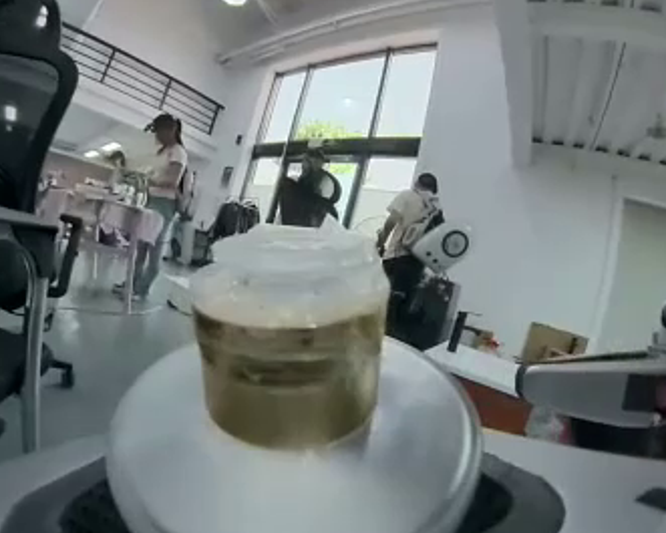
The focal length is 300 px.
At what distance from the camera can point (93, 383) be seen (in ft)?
2.87

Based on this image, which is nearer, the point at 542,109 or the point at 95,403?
the point at 95,403

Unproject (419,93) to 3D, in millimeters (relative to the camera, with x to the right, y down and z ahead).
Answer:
(1264, -2441, 3960)

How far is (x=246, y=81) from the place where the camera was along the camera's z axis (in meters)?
5.55

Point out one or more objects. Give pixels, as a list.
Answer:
- bottle (286, 363)

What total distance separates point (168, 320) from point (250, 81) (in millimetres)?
5521

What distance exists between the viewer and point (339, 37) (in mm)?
4367

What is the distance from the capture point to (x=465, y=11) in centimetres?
333.8

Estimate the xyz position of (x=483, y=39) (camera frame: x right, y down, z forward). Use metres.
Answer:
(1.993, -2.885, 3.221)

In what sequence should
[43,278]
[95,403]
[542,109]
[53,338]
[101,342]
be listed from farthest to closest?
[542,109] > [101,342] > [53,338] > [95,403] > [43,278]

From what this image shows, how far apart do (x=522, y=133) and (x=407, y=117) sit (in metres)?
1.92

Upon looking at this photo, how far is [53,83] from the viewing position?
0.43 m

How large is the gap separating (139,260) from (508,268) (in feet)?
11.42

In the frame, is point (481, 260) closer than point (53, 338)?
No

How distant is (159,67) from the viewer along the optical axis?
457.6 centimetres

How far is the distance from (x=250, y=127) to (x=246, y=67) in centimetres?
163.4

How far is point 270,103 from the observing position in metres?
5.48

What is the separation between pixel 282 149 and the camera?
5.16m
